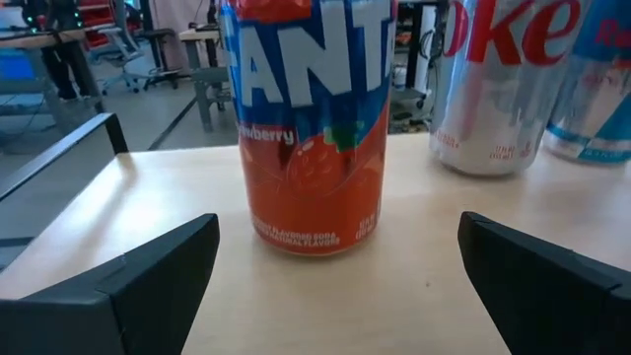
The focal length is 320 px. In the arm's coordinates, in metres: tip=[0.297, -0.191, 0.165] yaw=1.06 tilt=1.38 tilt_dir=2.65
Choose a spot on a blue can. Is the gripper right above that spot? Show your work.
Blue can: at (596, 80)
Where the gripper would land: (346, 303)
Gap right in the image ≈ 0.161 m
Gap up in the image ≈ 0.110 m
Image right, in the arm's axes = (cos(yaw), sin(yaw)) = (cos(1.06), sin(1.06)) = (0.489, 0.872)
Image up, in the arm's axes = (-sin(yaw), cos(yaw)) = (-0.872, 0.489)
Move = gap right × image right + gap up × image up = 0.161 × (0.489, 0.872) + 0.110 × (-0.872, 0.489) = (-0.017, 0.194) m
New position = tip + move = (0.297, -0.191) + (-0.017, 0.194) = (0.280, 0.003) m
Length of the move = √((-0.017)² + 0.194²) = 0.195 m
Lined up (within 0.02 m)? 0.195 ≥ 0.02, so no
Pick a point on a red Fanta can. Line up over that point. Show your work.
Red Fanta can: at (311, 122)
Where the gripper would land: (346, 303)
Gap right in the image ≈ -0.010 m
Gap up in the image ≈ 0.023 m
Image right, in the arm's axes = (cos(yaw), sin(yaw)) = (cos(1.06), sin(1.06)) = (0.489, 0.872)
Image up, in the arm's axes = (-sin(yaw), cos(yaw)) = (-0.872, 0.489)
Move = gap right × image right + gap up × image up = -0.010 × (0.489, 0.872) + 0.023 × (-0.872, 0.489) = (-0.025, 0.003) m
New position = tip + move = (0.297, -0.191) + (-0.025, 0.003) = (0.272, -0.188) m
Length of the move = √((-0.025)² + 0.003²) = 0.025 m
Lined up before the move (within 0.02 m)? 0.025 ≥ 0.02, so no
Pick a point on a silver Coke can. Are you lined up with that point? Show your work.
Silver Coke can: at (507, 84)
Where the gripper would land: (346, 303)
Gap right in the image ≈ 0.093 m
Gap up in the image ≈ 0.084 m
Image right, in the arm's axes = (cos(yaw), sin(yaw)) = (cos(1.06), sin(1.06)) = (0.489, 0.872)
Image up, in the arm's axes = (-sin(yaw), cos(yaw)) = (-0.872, 0.489)
Move = gap right × image right + gap up × image up = 0.093 × (0.489, 0.872) + 0.084 × (-0.872, 0.489) = (-0.028, 0.122) m
New position = tip + move = (0.297, -0.191) + (-0.028, 0.122) = (0.269, -0.069) m
Length of the move = √((-0.028)² + 0.122²) = 0.125 m
Lined up (within 0.02 m)? 0.125 ≥ 0.02, so no
